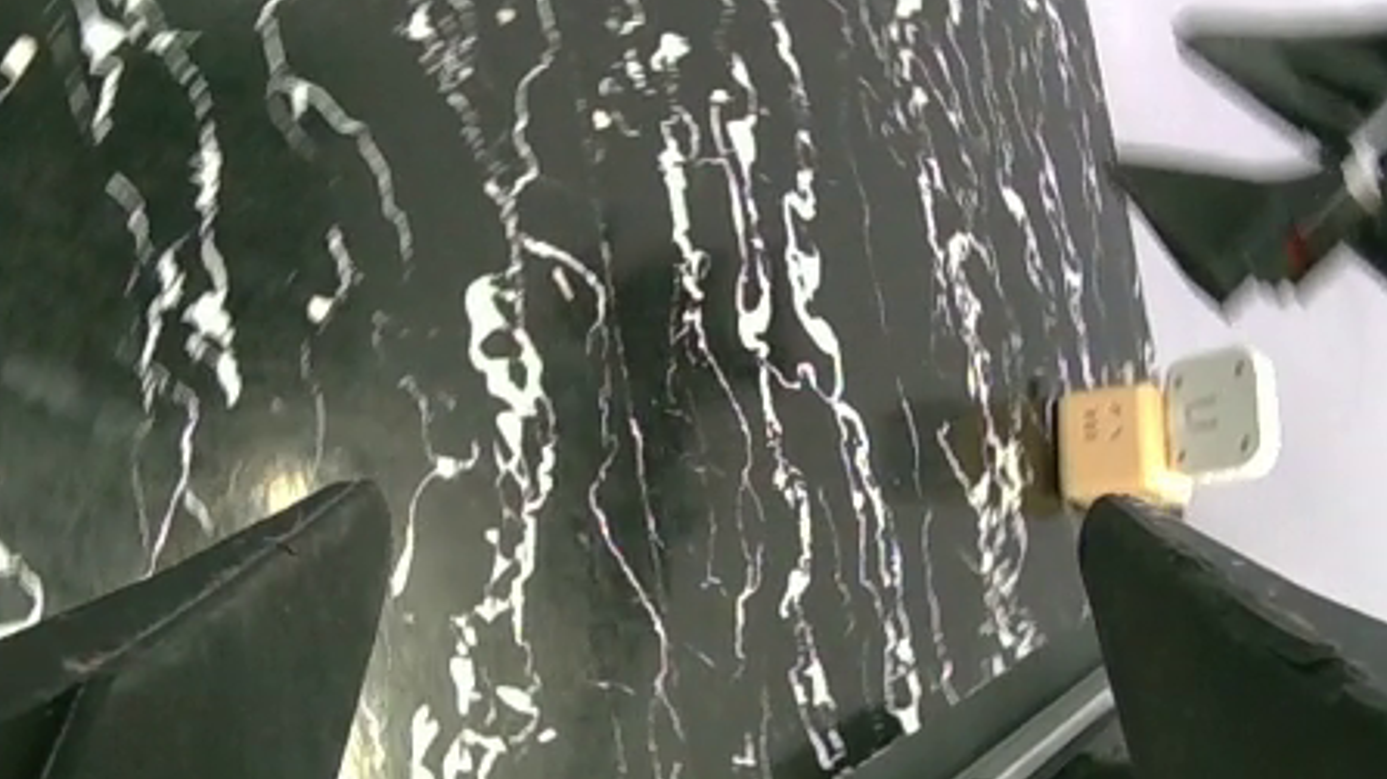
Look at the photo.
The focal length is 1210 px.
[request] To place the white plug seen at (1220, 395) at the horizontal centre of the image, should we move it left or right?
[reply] left
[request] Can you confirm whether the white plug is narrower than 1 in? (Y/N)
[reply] N.
